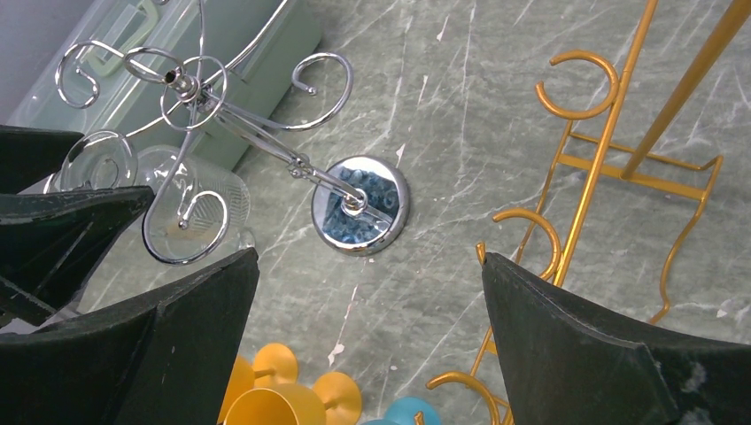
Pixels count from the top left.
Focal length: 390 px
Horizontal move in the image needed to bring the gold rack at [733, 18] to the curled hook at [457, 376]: left.
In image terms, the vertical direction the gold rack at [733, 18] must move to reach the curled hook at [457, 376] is down.
